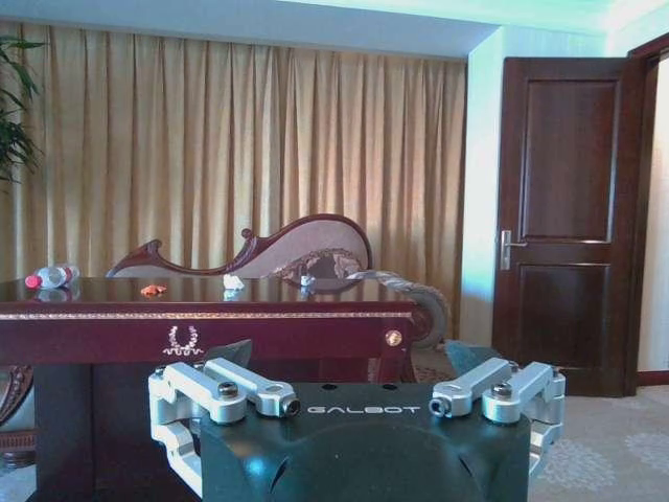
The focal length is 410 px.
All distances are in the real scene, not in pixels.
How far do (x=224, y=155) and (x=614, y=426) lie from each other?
9.681 feet

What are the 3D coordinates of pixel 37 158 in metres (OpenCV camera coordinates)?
(-2.074, -0.672, 2.863)

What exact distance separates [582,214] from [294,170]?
1.98 meters

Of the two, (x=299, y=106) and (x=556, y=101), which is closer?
(x=556, y=101)

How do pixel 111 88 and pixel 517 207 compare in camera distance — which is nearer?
pixel 517 207

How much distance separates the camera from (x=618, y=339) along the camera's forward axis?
8.003 feet

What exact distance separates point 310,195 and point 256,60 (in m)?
1.08

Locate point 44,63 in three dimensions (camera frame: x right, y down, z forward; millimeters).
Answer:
(-2000, -1330, 2833)

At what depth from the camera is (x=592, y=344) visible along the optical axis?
8.041 ft

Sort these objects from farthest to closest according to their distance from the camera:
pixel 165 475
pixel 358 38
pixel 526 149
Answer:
pixel 358 38 → pixel 526 149 → pixel 165 475

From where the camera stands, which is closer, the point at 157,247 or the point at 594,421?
the point at 594,421

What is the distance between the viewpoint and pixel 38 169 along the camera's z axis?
2870 millimetres

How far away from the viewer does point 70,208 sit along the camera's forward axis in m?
2.92

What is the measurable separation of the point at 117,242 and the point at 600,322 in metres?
3.28

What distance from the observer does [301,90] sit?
3.14 metres

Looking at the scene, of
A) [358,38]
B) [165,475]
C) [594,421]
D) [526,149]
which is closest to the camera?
[165,475]

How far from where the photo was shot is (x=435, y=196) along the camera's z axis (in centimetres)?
337.1

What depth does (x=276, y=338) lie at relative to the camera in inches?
41.29

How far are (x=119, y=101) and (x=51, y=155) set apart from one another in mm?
608

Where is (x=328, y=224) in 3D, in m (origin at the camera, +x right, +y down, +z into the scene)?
(-0.011, -0.189, 2.662)

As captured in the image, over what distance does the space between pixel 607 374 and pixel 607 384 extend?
0.06 meters

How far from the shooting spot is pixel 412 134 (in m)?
3.31

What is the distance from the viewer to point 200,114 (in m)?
3.03
